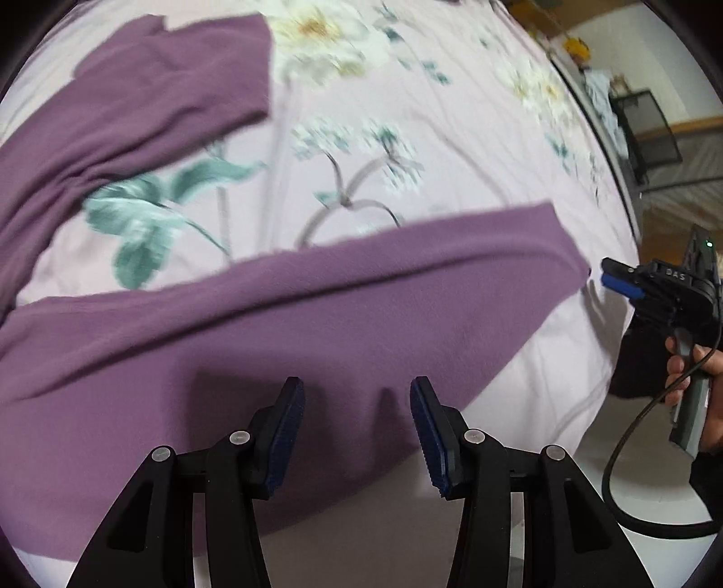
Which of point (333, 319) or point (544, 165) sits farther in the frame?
point (544, 165)

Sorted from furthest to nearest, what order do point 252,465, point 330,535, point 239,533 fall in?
point 330,535, point 252,465, point 239,533

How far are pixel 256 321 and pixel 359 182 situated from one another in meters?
0.130

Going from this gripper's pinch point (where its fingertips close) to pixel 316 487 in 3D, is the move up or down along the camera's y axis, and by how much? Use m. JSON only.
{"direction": "down", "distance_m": 0.062}

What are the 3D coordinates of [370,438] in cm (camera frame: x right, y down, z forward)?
(0.5, 7.1, 14.5)

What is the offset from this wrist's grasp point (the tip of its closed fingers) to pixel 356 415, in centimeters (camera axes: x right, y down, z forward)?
(-0.2, 2.2, 1.5)

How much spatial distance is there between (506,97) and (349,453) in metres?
0.508

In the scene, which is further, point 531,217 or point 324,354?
point 531,217

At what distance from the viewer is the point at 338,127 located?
0.196 m

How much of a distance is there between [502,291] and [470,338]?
0.051 meters

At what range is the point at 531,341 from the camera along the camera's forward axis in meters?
0.193

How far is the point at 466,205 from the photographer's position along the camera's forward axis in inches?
9.08

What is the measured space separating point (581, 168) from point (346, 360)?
54.4 cm

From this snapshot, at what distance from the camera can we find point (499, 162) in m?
0.259

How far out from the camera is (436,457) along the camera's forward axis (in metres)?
0.075

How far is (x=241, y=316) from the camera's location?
0.466 feet

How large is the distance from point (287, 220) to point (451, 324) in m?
0.128

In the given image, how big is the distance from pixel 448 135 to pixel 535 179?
13.2 cm

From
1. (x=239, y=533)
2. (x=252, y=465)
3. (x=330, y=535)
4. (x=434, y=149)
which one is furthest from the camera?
(x=434, y=149)

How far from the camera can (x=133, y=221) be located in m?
0.134

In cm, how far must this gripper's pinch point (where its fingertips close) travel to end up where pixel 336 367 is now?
2.2

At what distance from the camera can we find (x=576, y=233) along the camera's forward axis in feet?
0.858

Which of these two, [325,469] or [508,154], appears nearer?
[325,469]

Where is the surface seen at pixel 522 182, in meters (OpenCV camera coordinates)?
(0.186, -0.147, 0.261)

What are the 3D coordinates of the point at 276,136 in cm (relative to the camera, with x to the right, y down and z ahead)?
(-6.4, -13.1, 17.5)

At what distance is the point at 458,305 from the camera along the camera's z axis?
0.585 feet

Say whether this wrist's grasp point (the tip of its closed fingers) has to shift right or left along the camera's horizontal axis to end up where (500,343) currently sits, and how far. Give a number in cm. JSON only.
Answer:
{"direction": "right", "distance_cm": 10.0}
